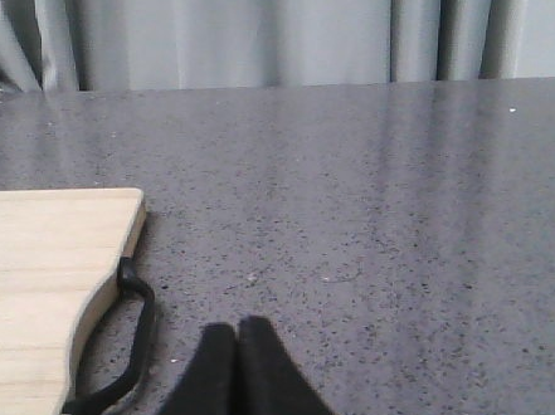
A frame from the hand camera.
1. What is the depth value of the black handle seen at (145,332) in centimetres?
25.6
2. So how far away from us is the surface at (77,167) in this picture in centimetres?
46.0
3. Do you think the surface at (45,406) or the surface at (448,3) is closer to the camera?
surface at (45,406)
